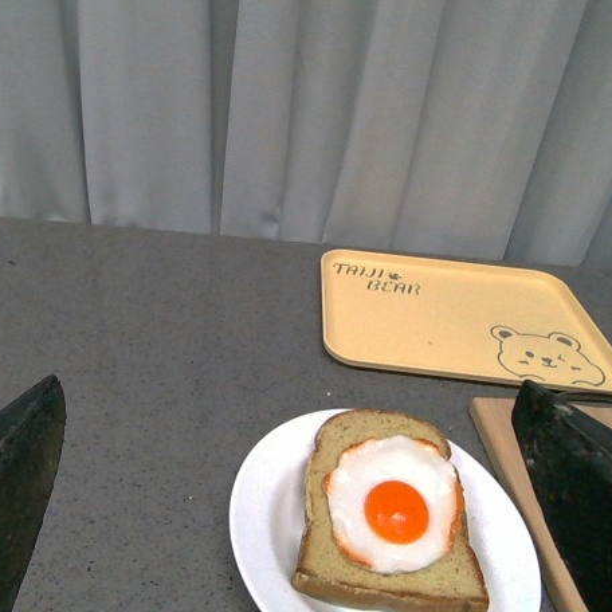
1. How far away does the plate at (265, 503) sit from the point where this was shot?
~0.368 m
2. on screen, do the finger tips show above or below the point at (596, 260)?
Below
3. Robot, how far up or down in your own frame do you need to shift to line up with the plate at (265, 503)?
Down 0.240 m
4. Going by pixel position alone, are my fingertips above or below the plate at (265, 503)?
Above
